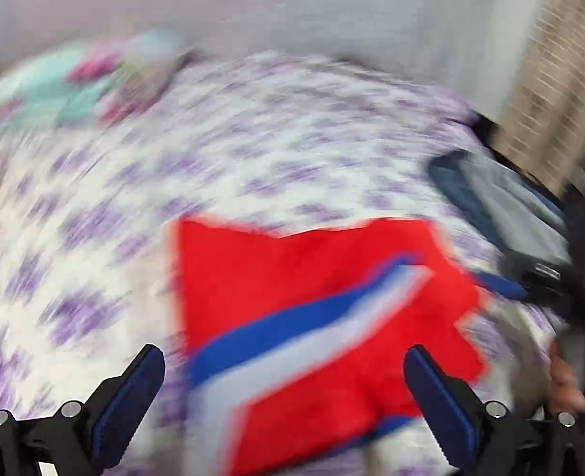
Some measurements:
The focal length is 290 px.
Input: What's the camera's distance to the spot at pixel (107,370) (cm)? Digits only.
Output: 13
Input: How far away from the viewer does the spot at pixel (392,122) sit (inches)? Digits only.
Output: 31
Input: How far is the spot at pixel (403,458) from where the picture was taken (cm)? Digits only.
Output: 14
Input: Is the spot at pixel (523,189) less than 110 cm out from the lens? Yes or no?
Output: yes
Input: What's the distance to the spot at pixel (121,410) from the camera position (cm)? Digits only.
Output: 7
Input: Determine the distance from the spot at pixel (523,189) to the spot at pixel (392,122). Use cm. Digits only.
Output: 44
